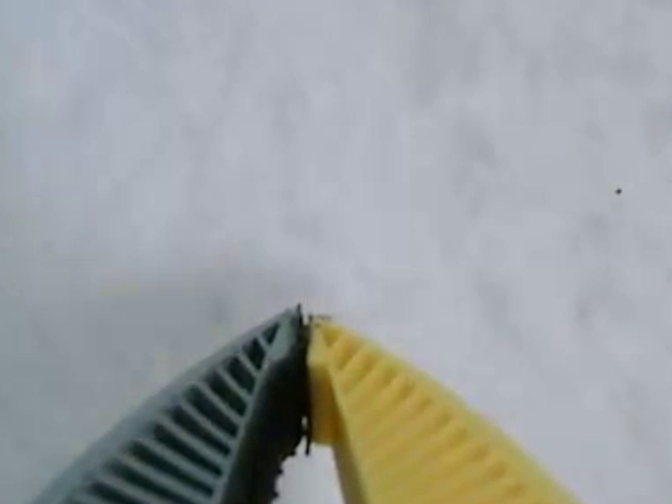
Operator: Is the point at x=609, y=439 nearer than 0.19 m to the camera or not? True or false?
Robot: True.
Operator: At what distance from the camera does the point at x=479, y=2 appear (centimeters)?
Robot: Approx. 14.9 cm.
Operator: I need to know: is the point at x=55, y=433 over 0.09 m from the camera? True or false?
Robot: True.
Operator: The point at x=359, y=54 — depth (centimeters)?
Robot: Approx. 14.8 cm.
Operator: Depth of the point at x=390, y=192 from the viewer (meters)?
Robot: Approx. 0.145 m.
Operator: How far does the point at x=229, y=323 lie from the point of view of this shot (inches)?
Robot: Approx. 5.7 in.
